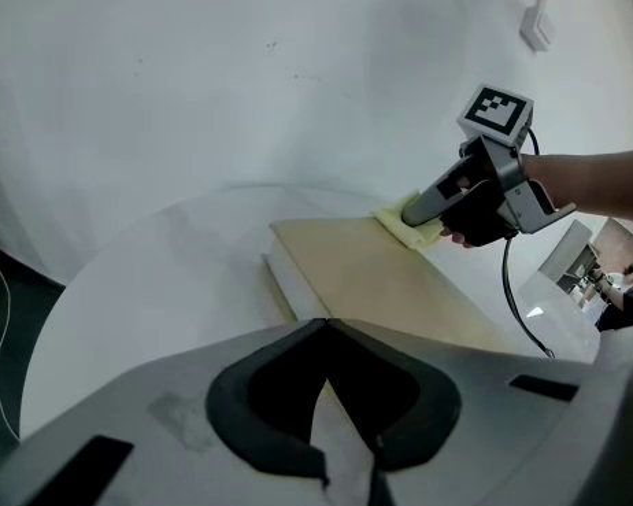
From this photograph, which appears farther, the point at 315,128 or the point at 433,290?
the point at 315,128

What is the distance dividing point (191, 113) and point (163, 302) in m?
0.348

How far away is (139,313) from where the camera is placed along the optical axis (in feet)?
0.391

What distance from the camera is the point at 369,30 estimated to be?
224 mm

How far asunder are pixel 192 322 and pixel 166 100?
0.395m

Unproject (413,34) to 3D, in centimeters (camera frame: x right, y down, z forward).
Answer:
(17.5, -38.2, 22.5)

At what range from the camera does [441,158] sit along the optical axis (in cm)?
39.7

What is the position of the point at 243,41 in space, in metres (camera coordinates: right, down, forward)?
(-0.125, -0.338, 0.222)

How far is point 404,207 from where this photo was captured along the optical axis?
0.243 meters

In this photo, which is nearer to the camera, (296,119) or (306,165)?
(296,119)

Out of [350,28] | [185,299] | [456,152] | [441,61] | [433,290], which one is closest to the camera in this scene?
[185,299]

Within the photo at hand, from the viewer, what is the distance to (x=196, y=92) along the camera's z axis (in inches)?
10.54

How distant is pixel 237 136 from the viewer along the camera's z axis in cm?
33.2

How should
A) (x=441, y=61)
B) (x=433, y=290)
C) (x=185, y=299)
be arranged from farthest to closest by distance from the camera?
(x=441, y=61), (x=433, y=290), (x=185, y=299)

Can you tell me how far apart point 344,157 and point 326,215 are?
0.158 metres

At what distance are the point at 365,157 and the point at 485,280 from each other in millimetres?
348

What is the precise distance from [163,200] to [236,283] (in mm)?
386

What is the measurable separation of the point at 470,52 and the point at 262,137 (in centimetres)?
46.8

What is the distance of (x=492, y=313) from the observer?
271 mm

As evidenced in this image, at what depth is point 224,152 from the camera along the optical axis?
349mm

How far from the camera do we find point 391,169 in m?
0.407

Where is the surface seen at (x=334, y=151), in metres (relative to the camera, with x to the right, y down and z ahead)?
(0.036, -0.198, 0.371)

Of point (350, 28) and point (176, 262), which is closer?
point (176, 262)
